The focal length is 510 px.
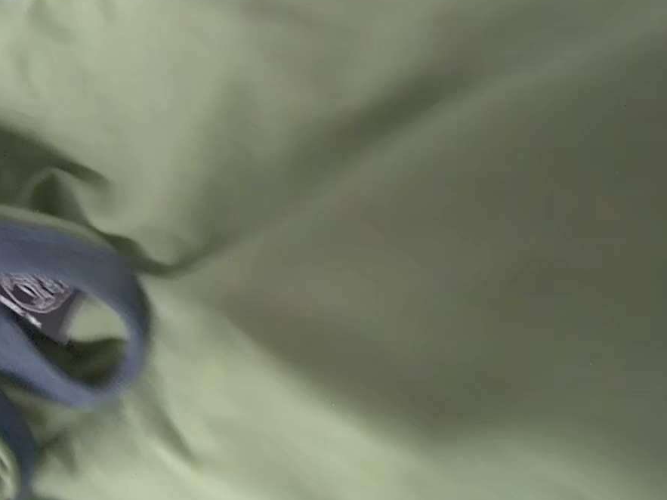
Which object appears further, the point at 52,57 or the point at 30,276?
the point at 52,57

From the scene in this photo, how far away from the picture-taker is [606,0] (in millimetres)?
149

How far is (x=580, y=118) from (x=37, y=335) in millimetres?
165

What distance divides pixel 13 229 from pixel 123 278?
0.122 ft

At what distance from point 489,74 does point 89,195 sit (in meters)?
0.125

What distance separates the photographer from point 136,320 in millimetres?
151

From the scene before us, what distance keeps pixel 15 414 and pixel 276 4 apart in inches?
6.13

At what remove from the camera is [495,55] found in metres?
0.152

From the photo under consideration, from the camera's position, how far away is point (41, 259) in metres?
0.138

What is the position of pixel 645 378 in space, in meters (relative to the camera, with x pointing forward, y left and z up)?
(0.147, -0.067, -0.028)

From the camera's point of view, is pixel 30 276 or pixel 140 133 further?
pixel 140 133

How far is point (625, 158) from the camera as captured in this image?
0.148m

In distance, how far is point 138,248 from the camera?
160mm

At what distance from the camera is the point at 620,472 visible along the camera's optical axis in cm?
14.6

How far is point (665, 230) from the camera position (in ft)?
0.482

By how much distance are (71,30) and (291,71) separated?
8.0cm

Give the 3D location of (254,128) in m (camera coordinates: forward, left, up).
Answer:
(0.159, 0.025, 0.035)

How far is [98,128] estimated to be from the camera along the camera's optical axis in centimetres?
16.7

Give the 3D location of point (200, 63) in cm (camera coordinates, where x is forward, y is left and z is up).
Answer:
(16.3, 4.4, 5.8)

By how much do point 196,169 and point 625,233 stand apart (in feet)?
0.361
